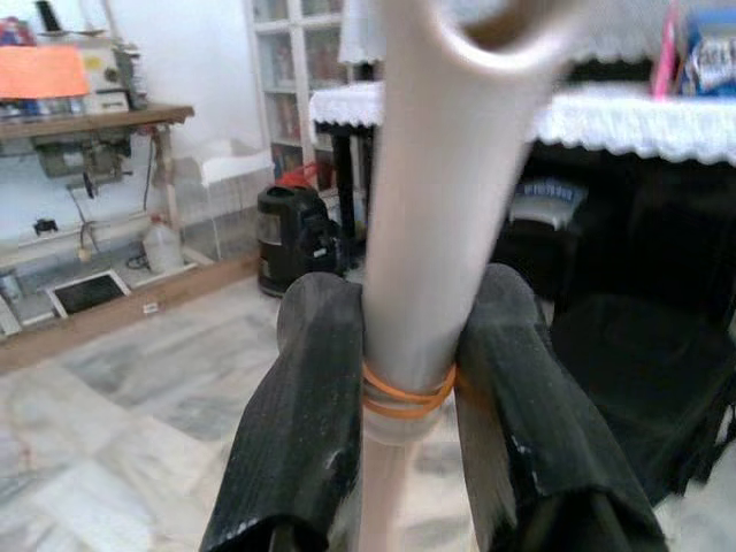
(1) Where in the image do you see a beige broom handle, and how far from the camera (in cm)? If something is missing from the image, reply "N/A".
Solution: [426, 207], 6.8 centimeters
